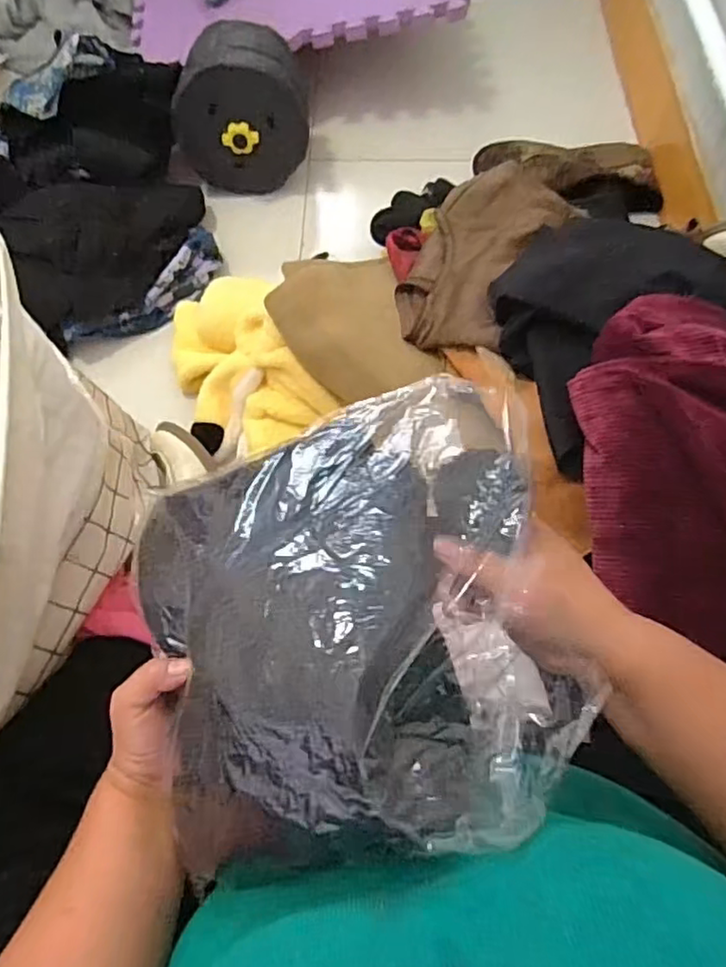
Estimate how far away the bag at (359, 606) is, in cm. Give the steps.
Endpoints: (388, 391), (471, 855)
Real span ≈ 28.0 cm
Apparent span = sqrt((471 - 388)^2 + (855 - 391)^2) = 471 px
Focal length ≈ 630 px
Depth = focal length * real span / apparent span = 630 * 28.0 / 471 = 37.5 cm
